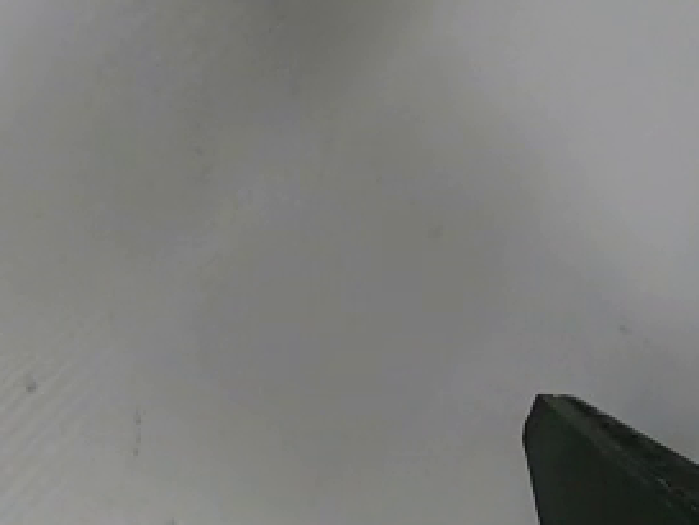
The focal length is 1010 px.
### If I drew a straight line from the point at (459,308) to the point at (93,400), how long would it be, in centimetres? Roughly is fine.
Looks like 15 cm.

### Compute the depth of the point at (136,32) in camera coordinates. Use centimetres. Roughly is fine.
It's 32 cm away.

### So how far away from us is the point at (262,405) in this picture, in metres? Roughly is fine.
0.31 m from the camera.

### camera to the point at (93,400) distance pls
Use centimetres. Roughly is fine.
Approximately 28 cm.

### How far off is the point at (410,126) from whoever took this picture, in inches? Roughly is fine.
The camera is 15 in from the point at (410,126).

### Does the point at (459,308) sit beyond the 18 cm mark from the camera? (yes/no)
yes

